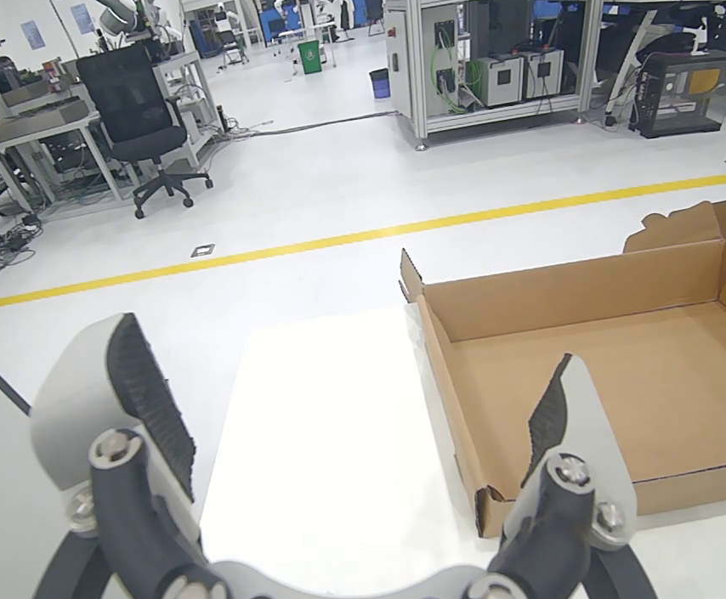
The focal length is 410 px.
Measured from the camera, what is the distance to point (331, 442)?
355 mm

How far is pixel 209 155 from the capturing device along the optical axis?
3.892m

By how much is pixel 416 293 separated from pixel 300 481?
0.223 meters

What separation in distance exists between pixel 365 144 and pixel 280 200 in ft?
3.258

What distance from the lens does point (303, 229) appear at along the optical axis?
2.376 meters

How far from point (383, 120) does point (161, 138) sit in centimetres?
187.7

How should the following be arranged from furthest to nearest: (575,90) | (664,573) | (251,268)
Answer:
(575,90)
(251,268)
(664,573)

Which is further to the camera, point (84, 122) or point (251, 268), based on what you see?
point (84, 122)

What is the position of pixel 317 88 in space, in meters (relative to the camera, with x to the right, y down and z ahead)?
(-0.544, -2.505, 4.985)

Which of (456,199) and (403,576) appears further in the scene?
(456,199)

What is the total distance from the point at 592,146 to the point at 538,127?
49.7 cm

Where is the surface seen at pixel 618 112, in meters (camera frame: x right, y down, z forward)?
(1.848, -1.354, 3.048)

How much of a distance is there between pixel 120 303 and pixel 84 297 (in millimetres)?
287

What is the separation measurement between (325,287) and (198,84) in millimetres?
3386

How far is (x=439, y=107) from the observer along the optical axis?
311.7cm

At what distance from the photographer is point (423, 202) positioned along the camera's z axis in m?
2.426

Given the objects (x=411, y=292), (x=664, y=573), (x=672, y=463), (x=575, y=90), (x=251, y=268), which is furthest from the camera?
(x=575, y=90)

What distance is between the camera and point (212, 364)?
155.1 cm

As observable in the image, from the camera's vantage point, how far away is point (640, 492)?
237 mm

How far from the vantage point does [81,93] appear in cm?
306.9

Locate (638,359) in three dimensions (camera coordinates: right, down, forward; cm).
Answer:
(25.7, 5.6, 38.0)

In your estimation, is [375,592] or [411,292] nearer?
[375,592]

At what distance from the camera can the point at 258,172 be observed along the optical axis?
3.313 m
